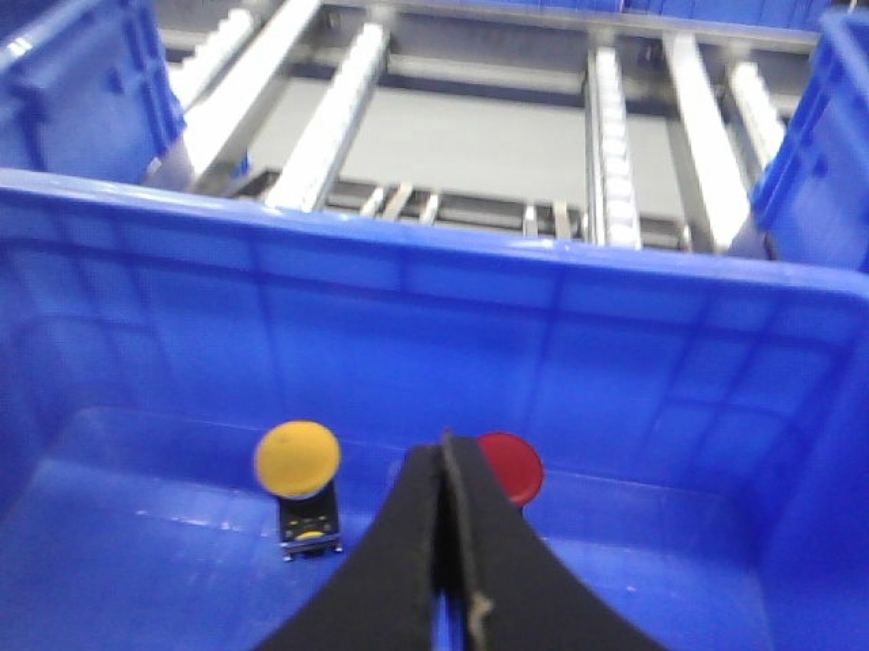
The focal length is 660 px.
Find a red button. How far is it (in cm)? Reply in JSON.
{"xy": [518, 464], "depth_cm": 29.8}
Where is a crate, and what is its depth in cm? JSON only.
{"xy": [88, 105], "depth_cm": 46.2}
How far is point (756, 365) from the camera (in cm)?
29.9
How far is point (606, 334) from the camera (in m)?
0.30
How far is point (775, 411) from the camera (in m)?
0.32
